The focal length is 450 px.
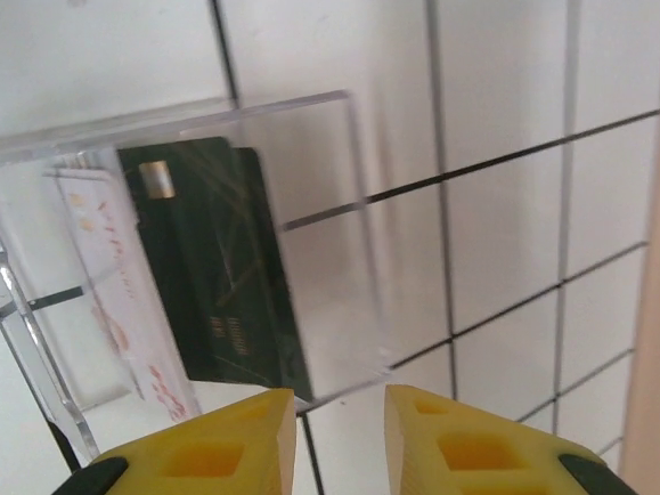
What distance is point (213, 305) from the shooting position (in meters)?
0.147

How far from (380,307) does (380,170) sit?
2.85 inches

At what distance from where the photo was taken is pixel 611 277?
340mm

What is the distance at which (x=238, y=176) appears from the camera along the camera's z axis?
0.125 meters

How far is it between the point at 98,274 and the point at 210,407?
0.092 metres

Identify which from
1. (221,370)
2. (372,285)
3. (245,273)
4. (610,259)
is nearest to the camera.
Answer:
(245,273)

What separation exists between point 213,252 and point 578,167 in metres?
0.251

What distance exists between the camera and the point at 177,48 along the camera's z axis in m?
0.161

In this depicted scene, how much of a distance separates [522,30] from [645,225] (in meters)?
0.204

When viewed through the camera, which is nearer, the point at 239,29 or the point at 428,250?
the point at 239,29

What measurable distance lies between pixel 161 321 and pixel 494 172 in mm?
197

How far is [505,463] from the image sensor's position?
6.6cm

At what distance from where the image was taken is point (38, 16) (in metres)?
0.141

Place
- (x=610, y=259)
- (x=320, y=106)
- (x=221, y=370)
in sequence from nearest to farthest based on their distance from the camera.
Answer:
1. (x=221, y=370)
2. (x=320, y=106)
3. (x=610, y=259)

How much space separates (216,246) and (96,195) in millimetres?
36

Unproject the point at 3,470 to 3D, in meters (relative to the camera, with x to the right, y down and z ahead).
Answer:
(-0.126, 0.086, 0.172)

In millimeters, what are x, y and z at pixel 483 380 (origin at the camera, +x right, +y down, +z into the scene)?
(102, 88, 299)

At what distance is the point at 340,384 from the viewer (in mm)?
241

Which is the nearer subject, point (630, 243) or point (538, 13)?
point (538, 13)

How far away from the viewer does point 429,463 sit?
0.201ft

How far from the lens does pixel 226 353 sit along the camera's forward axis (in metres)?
0.154

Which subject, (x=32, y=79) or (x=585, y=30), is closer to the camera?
(x=32, y=79)

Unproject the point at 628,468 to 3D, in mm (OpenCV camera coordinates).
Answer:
(299, 221, 447)
